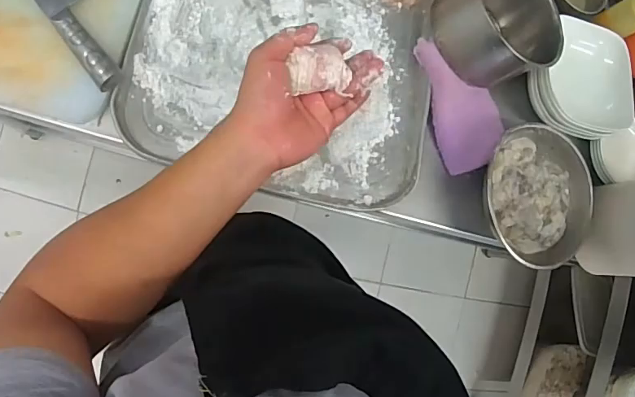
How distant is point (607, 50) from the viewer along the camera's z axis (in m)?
0.58

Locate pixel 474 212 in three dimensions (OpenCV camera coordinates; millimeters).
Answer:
(206, 20, 634)

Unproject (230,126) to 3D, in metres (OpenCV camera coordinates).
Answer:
(-0.070, -0.058, 0.395)

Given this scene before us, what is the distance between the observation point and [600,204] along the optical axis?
58.1 centimetres

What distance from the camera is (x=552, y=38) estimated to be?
1.898 feet

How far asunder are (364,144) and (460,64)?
0.506ft

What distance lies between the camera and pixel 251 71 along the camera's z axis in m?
0.40

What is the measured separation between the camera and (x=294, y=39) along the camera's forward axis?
406 mm

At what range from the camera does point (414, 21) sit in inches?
24.29

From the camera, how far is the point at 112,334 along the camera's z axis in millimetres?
358

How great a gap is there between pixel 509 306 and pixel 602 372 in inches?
22.31

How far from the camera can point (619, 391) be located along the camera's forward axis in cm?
98.2

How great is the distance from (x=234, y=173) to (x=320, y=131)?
3.52 inches

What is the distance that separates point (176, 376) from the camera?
26.3 cm

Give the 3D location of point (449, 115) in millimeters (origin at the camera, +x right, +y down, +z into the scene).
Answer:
(165, -100, 604)
